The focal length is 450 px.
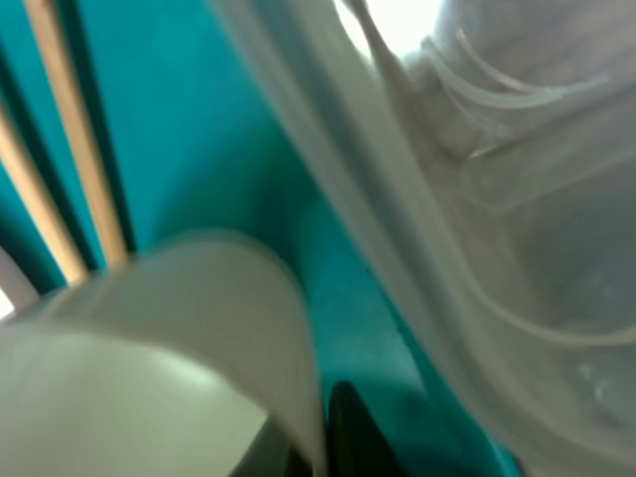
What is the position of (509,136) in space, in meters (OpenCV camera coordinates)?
(0.051, -0.027, 0.120)

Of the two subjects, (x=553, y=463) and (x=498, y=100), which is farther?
(x=553, y=463)

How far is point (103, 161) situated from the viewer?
138 millimetres

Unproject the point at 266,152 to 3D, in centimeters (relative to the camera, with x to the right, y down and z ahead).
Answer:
(-1.5, -2.5, 13.3)

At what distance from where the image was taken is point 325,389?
0.154m

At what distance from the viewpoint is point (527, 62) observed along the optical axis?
0.382 ft

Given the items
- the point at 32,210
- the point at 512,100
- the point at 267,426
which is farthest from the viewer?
the point at 32,210

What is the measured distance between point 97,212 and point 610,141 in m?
0.149

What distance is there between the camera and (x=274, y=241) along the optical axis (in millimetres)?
140

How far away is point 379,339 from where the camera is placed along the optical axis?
146mm

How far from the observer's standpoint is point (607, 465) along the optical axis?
14.8 cm

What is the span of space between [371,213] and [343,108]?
3.1cm

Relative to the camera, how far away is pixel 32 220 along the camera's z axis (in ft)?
0.480

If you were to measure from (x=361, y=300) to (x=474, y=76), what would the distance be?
0.073 metres

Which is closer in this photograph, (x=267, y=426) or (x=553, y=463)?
(x=267, y=426)

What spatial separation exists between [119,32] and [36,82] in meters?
0.031

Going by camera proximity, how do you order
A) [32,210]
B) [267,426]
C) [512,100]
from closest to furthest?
[267,426] < [512,100] < [32,210]

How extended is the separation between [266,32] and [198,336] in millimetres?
90

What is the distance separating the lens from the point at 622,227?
0.421 feet

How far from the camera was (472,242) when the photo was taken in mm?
132

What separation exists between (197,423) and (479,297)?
0.093 meters

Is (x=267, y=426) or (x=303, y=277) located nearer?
(x=267, y=426)

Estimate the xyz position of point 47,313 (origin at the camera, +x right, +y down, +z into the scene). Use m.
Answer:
(-0.090, 0.025, 0.149)
